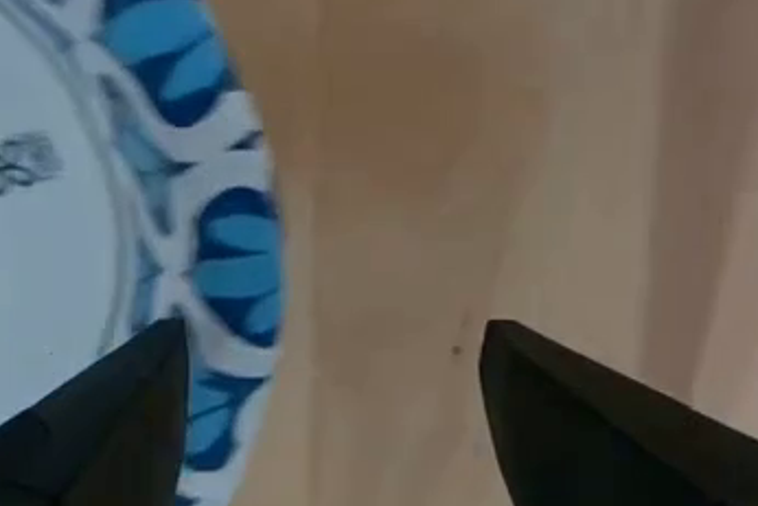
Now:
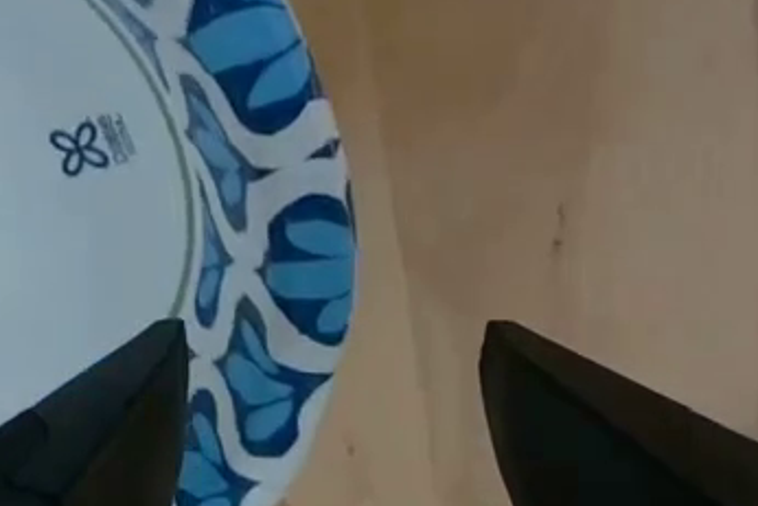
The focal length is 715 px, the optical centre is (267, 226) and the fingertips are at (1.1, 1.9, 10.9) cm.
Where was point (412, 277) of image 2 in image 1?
[319, 369]
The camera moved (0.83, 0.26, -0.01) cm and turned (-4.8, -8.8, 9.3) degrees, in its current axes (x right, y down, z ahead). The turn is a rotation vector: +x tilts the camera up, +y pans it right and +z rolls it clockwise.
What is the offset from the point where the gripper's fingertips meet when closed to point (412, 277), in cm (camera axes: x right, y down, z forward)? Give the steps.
Match in image 1: (319, 369)
Lens distortion: small
Without the rotation = (319, 369) rotated by (4.8, 8.8, -9.3) degrees = (448, 291)
Shift in x = 448 - 412 = 36 px
Pixels from centre = 448 - 267 = 181 px
Depth = (focal length * move right - pixels from centre * move ahead) / shift = (715 * 0.83 - 181 * (-0.01)) / 36 = (593.45 - (-1.81)) / 36 = 595.26 / 36 = 16.5 cm
Right of the camera = (x - centre x) * depth / focal length = (412 - 267) * 16.5 / 715 = 3.3 cm
Down from the camera = (y - centre y) * depth / focal length = (277 - 226) * 16.5 / 715 = 1.2 cm
From the fingertips = (right, down, depth) - fingertips = (3.3, 1.2, 16.5) - (1.1, 1.9, 10.9) = (2.2, -0.7, 5.6) cm
Is that point where the fingertips would close? no
